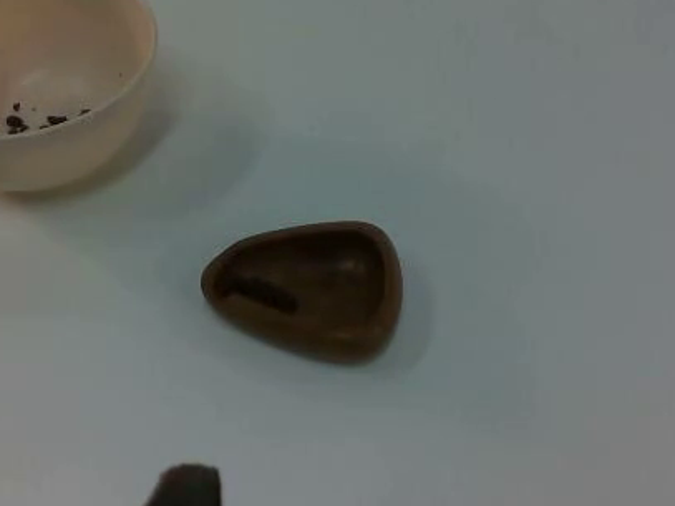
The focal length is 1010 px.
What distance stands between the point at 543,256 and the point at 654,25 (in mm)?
212

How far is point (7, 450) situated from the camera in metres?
0.436

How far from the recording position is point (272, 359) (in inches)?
18.57

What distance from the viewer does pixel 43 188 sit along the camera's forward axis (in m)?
0.516

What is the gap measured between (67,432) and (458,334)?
0.613 ft

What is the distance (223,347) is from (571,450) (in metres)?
0.162

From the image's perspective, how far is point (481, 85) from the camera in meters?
0.606

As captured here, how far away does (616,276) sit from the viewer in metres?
0.511

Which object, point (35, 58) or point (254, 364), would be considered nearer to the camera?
point (254, 364)

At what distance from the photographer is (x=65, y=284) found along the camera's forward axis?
0.498m

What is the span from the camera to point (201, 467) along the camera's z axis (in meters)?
0.434

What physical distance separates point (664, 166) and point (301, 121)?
0.653ft

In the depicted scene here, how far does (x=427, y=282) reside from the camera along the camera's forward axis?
50.5cm

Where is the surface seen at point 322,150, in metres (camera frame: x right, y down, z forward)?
(-0.008, -0.058, 0.567)

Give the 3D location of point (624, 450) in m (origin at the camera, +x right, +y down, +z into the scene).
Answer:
(0.122, 0.085, 0.447)

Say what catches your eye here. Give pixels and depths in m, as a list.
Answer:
- bowl (9, 38): 0.571 m
- cup (332, 282): 0.494 m

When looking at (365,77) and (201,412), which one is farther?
(365,77)
